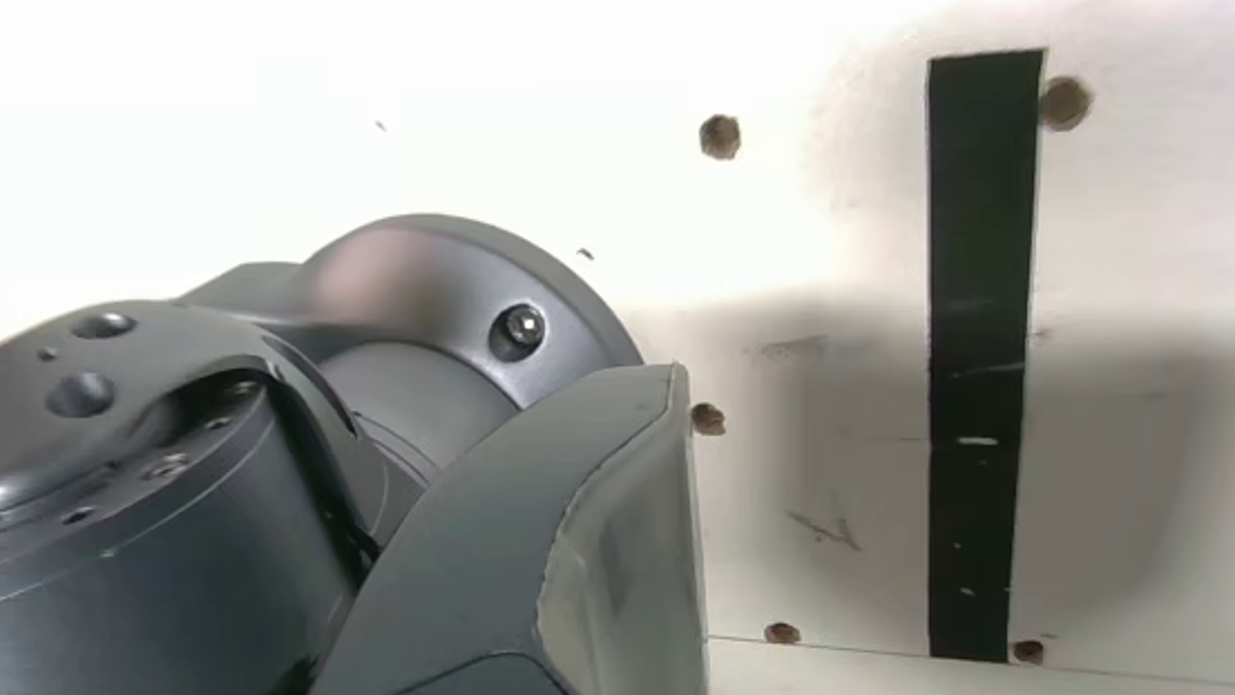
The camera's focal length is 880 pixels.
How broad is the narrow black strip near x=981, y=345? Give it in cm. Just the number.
2.0
